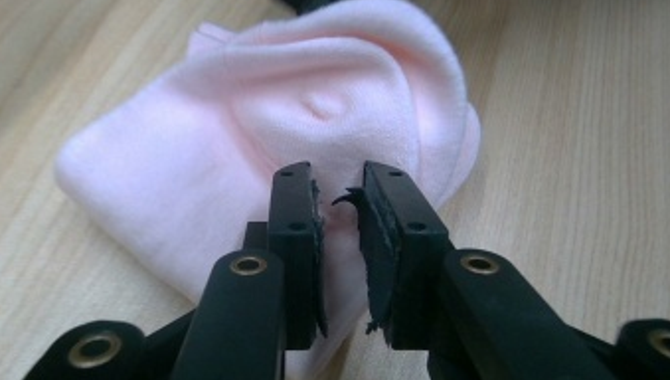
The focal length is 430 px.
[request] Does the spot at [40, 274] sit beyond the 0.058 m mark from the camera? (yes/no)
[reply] yes
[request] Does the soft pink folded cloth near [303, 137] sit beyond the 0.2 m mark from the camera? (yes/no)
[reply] no
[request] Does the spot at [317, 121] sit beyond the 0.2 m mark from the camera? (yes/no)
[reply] no
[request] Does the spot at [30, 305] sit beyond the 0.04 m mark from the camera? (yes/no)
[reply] yes
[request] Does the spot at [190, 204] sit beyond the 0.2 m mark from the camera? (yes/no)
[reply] no
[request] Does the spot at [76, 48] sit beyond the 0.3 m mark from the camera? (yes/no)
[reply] no
